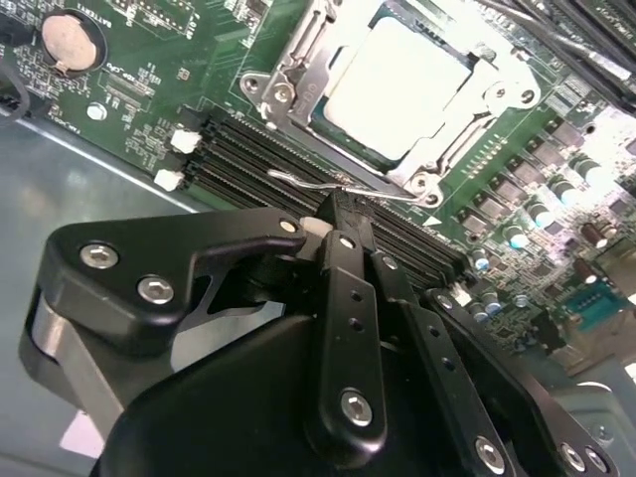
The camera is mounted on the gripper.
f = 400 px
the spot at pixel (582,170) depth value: 164 mm.
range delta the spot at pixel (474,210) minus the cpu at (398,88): 35 mm.
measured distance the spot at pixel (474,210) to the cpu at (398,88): 70 mm.
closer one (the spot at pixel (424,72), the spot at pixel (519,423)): The spot at pixel (519,423).
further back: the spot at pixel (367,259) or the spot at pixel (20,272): The spot at pixel (20,272).
